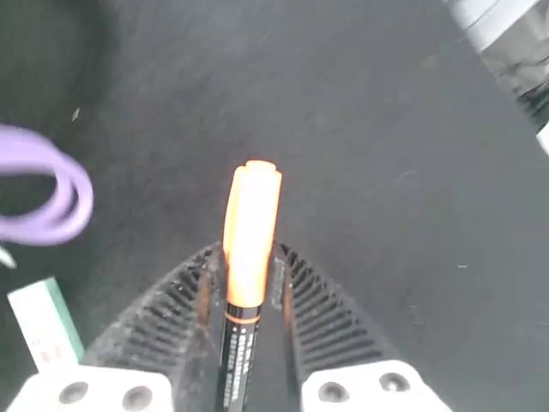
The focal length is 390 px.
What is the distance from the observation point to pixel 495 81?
0.287m

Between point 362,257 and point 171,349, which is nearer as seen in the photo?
point 171,349

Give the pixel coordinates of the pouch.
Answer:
(56, 196)

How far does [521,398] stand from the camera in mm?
270

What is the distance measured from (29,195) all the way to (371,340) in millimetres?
191

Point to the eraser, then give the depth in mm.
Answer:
(39, 322), 183 mm

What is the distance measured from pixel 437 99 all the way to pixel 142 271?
0.225 meters

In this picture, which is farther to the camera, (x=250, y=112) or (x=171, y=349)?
(x=250, y=112)

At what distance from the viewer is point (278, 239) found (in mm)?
237

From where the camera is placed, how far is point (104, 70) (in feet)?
0.720

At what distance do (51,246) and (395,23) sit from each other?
258 mm

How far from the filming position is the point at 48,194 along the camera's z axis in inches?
8.12

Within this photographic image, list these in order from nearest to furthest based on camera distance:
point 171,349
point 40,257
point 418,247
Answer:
1. point 171,349
2. point 40,257
3. point 418,247

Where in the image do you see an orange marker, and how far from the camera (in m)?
(250, 219), 0.121 m

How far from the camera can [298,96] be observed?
0.248 meters

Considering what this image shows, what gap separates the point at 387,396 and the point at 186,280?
0.060 metres

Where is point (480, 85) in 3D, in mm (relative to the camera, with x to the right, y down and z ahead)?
(153, -85, 283)

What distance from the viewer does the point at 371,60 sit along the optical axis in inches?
10.36

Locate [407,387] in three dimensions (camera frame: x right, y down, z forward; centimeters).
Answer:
(2.7, 3.6, 7.6)

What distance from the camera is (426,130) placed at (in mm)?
269
